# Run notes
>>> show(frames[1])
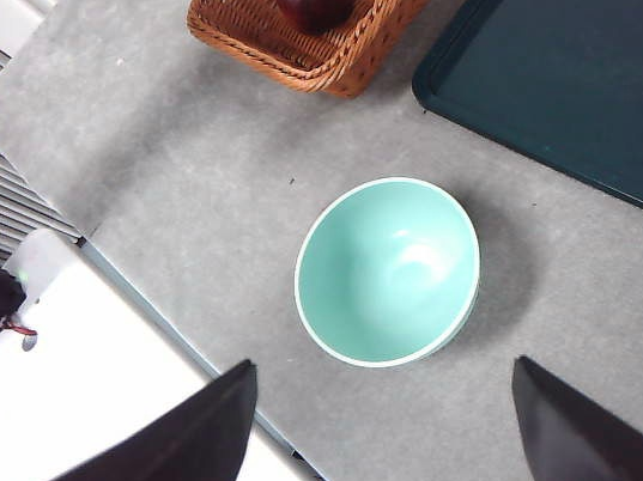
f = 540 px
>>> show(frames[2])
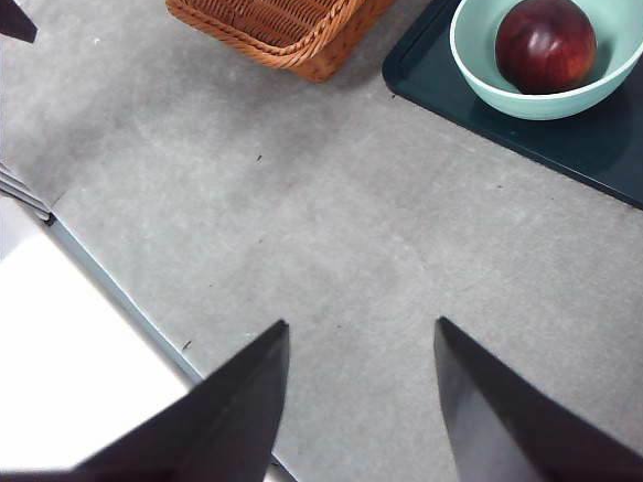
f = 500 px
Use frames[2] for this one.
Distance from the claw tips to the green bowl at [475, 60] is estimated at 10.8 inches.
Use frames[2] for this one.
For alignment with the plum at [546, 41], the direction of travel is right.
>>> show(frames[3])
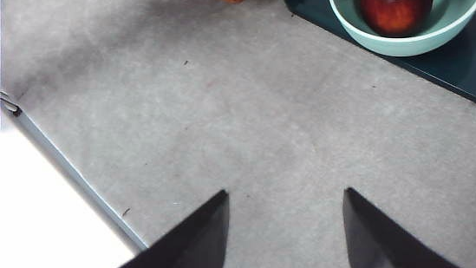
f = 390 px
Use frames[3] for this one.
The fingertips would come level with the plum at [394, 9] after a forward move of 8.2 inches.
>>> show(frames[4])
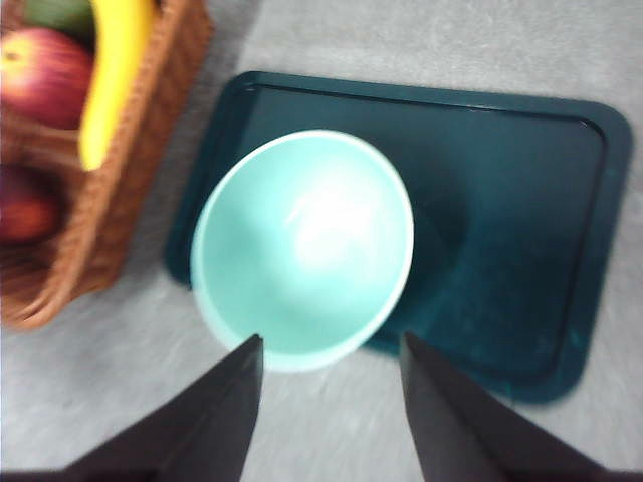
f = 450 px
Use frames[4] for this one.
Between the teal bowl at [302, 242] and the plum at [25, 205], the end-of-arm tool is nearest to the teal bowl.
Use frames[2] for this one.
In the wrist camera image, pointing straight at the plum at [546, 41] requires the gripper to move up.
